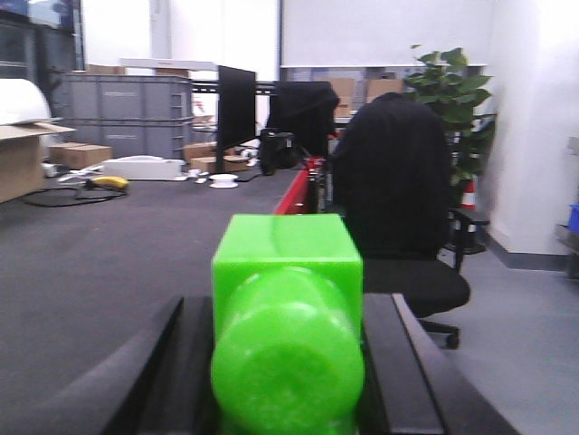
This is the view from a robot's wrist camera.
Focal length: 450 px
What depth does the camera see the spot at pixel x=53, y=164 at? A rough figure will do.
=> approx. 2.0 meters
I want the one farther from the camera, the spot at pixel x=549, y=185 or the spot at pixel x=396, y=283.
=> the spot at pixel x=549, y=185
How far would I have to move to get from the spot at pixel x=549, y=185 to the spot at pixel x=421, y=207 in a straight line? A rough figure will do.
=> approx. 1.2 meters
Can you tell me which is farther away, the spot at pixel x=343, y=404 or the spot at pixel x=421, y=207?
=> the spot at pixel x=421, y=207
